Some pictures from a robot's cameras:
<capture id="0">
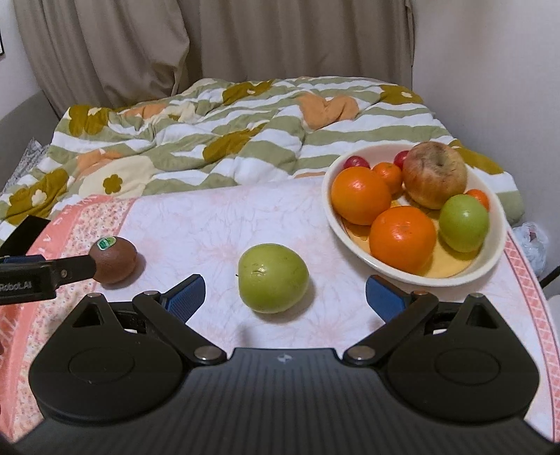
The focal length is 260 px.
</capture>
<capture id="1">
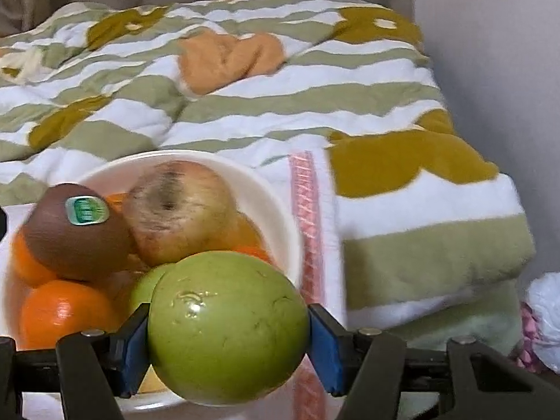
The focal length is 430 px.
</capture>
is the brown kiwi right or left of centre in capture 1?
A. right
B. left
B
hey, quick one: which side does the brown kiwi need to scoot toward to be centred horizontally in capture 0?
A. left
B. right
B
